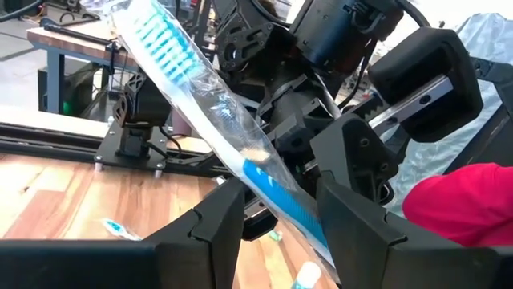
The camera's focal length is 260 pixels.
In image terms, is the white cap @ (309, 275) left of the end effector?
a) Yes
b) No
b
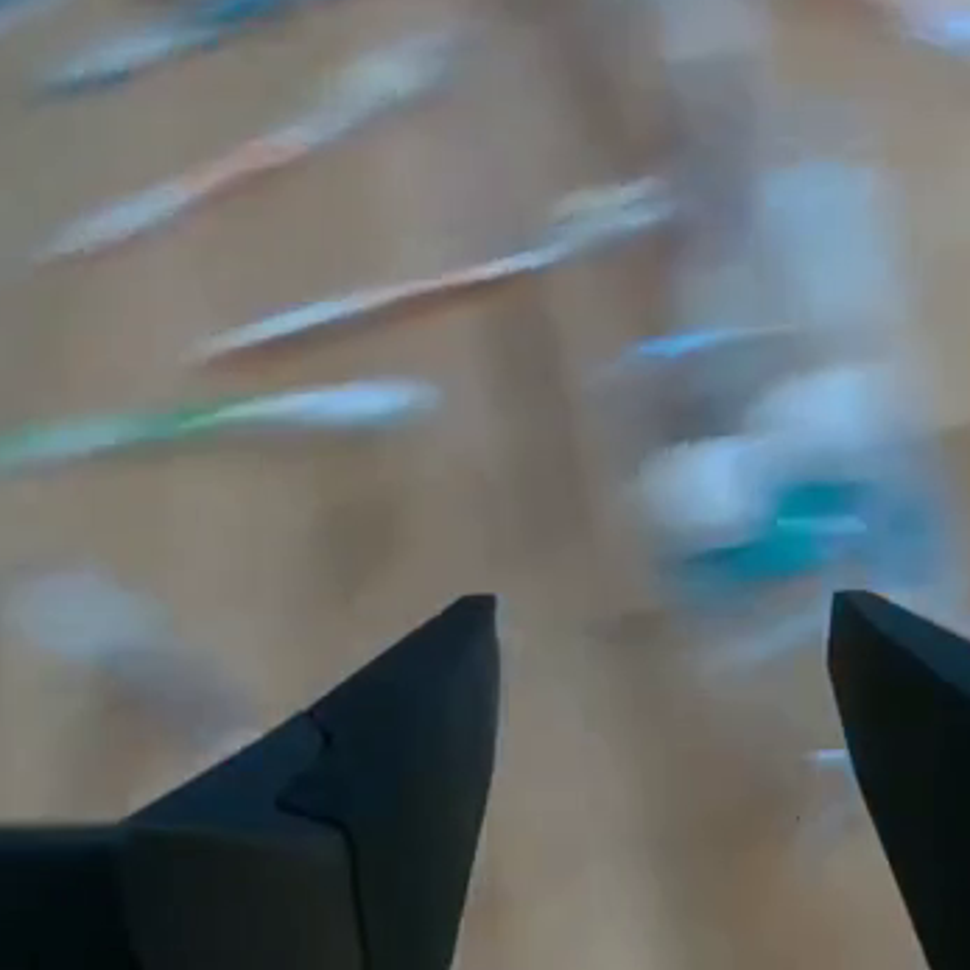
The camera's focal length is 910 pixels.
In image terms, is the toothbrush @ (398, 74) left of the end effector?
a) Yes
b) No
a
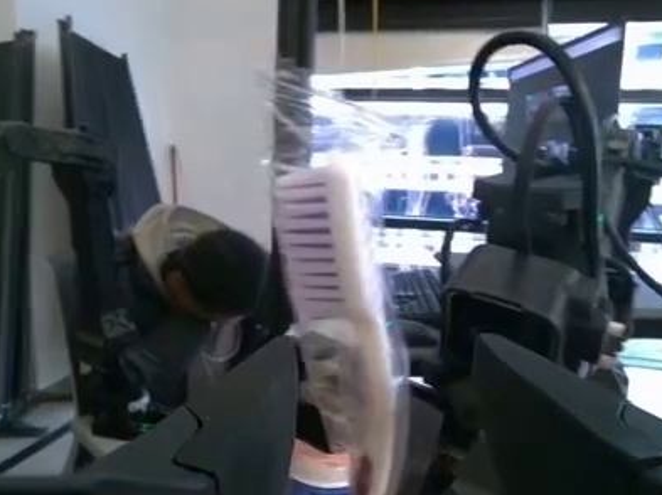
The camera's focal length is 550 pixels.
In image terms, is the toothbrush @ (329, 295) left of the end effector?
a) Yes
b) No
a
